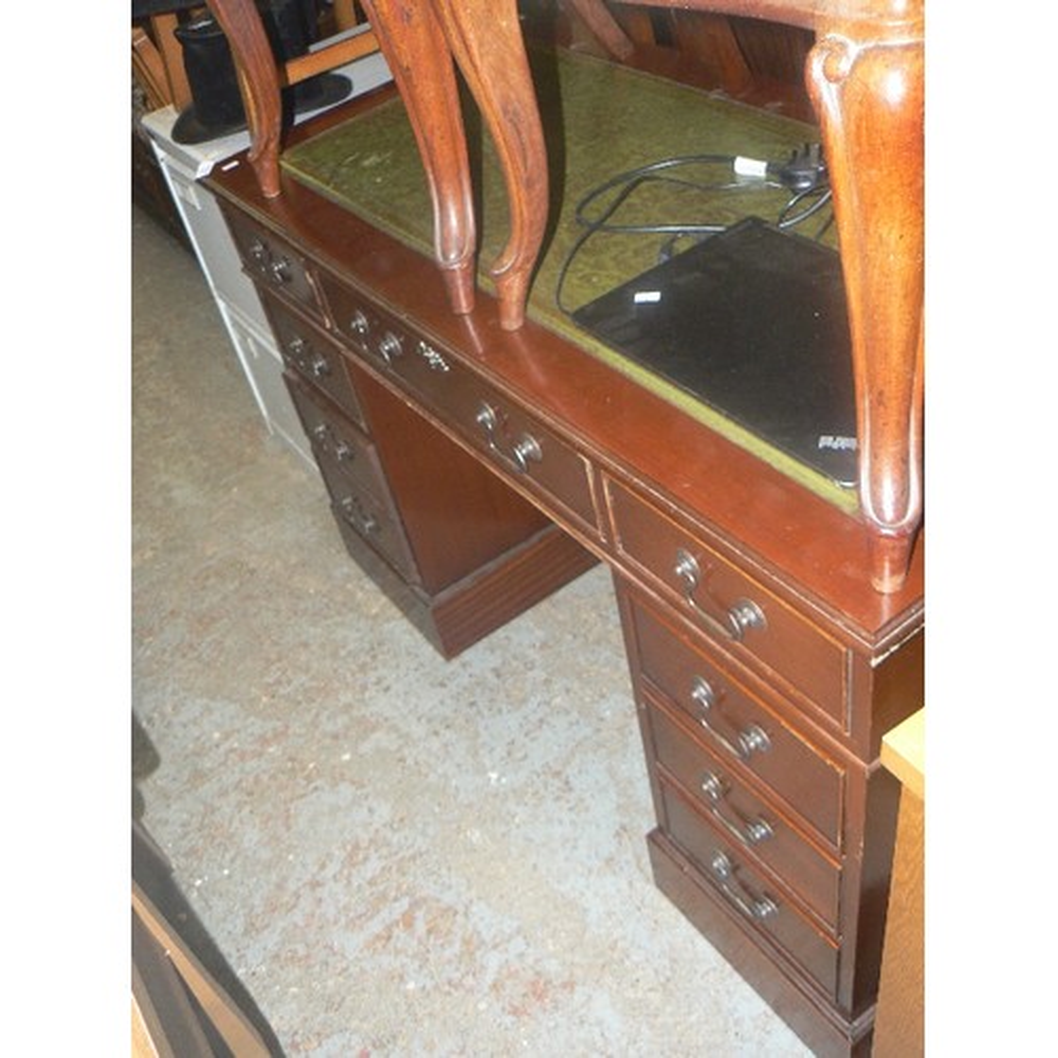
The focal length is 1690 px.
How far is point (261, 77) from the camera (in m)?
2.046
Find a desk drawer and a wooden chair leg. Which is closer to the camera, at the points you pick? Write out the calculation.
Desk drawer: pixel (468, 405), depth ≈ 185.7 cm
Wooden chair leg: pixel (881, 263), depth ≈ 124.6 cm
Depths: 124.6 < 185.7
Answer: wooden chair leg
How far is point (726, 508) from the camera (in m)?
1.522
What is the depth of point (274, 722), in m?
2.532
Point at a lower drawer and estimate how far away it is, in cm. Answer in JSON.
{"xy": [739, 722], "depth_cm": 170.4}
